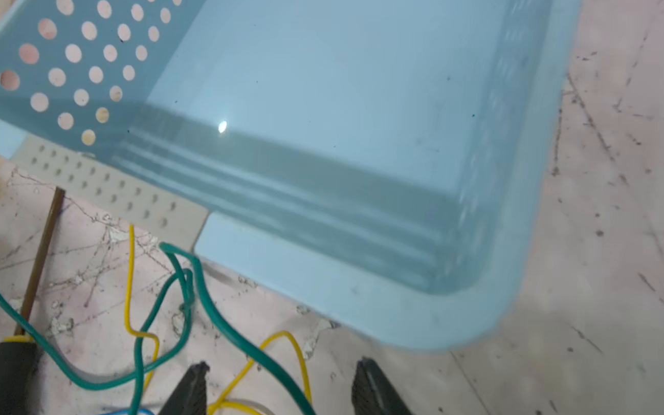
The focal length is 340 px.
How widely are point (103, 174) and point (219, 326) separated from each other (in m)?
0.075

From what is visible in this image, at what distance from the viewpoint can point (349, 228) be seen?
160 mm

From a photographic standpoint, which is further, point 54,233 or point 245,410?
point 54,233

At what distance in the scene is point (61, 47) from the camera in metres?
0.141

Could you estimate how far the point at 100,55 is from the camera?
0.160 metres

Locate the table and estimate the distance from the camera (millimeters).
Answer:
(641, 310), 141 millimeters

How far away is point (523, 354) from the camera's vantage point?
140 millimetres

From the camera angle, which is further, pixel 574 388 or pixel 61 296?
pixel 61 296

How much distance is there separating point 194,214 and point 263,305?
0.082 metres

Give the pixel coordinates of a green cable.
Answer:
(259, 357)

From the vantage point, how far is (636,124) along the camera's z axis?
0.536 feet

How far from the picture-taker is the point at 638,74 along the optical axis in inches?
6.72

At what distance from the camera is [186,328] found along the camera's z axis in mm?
156

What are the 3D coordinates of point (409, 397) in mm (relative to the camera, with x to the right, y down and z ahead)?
(27, 66, 139)

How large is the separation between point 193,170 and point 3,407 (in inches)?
5.22

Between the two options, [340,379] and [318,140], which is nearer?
[340,379]

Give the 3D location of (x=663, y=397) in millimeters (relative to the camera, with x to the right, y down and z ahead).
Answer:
(104, 56, 133)

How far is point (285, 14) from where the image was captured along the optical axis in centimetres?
21.2

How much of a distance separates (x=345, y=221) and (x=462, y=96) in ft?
0.262
